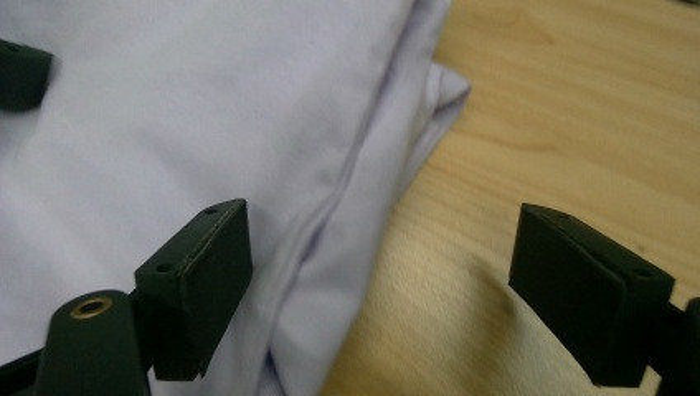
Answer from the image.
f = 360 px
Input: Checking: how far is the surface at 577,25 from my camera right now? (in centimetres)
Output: 17.0
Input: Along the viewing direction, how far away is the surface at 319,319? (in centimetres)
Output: 8.8
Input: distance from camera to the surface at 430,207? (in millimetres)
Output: 121
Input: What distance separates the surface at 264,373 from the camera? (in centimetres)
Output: 8.5
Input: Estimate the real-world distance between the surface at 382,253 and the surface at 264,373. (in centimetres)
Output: 4.4
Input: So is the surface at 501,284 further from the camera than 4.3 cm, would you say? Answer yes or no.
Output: Yes.
